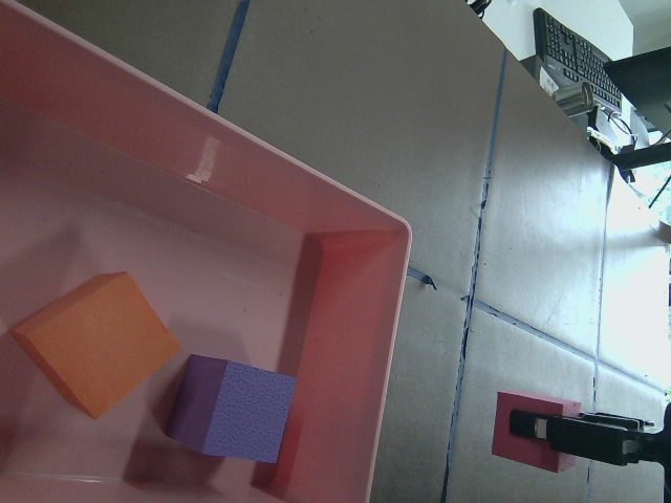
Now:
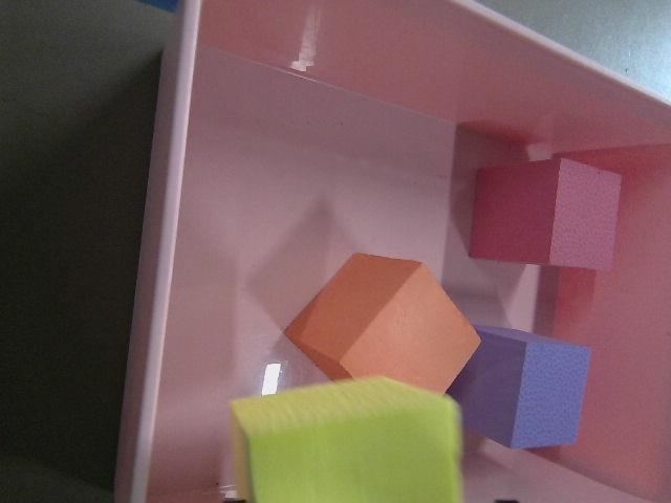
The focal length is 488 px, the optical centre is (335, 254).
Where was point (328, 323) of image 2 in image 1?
[41, 317]
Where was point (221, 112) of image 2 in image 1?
out of view
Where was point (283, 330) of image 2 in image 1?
[9, 328]
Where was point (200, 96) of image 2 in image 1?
out of view
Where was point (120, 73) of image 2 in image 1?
out of view
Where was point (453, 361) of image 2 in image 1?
[148, 360]
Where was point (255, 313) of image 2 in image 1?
out of view
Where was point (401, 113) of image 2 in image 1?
[160, 175]
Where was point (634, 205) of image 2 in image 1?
[355, 276]
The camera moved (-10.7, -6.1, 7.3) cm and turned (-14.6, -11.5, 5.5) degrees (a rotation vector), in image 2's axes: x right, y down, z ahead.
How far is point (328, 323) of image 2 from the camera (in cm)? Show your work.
Same point in image 1: (41, 317)
Lens distortion: small
With the camera's turn undone = (41, 317) rotated by (14.6, 11.5, -5.5) degrees = (164, 213)
Shift in x = 164 − 328 = -164 px
Pixels from centre = 164 − 335 = -171 px
Depth = (focal length × move right − pixels from centre × move ahead) / shift = (488 × (-10.7) − (-171) × 7.3) / (-164) = (-5221.6 − (-1248.3)) / (-164) = -3973.3 / (-164) = 24.2 cm
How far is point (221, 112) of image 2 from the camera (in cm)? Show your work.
Same point in image 1: out of view, so can't triangulate
Estimated depth ≈ 23.8 cm
